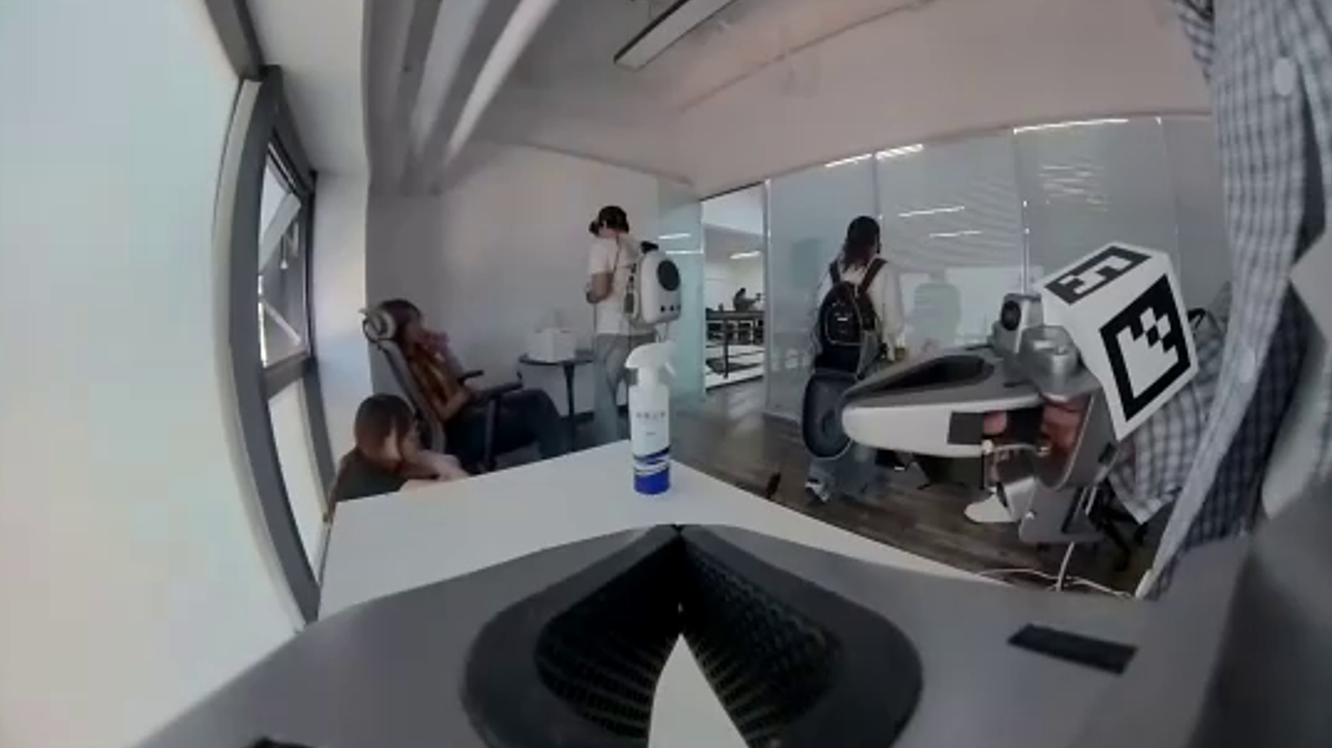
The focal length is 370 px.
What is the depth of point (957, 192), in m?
2.280
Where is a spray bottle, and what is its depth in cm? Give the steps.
Pixel: (647, 428)
Endpoints: (647, 346), (652, 493)
Size in the image = sqrt((652 - 647)^2 + (493 - 346)^2) = 147 px
True size ≈ 23.0 cm
Distance from the camera = focal length * true size / size in the image = 370 * 23.0 / 147 = 57.9 cm
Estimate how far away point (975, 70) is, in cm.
195.4
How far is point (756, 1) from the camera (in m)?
2.268
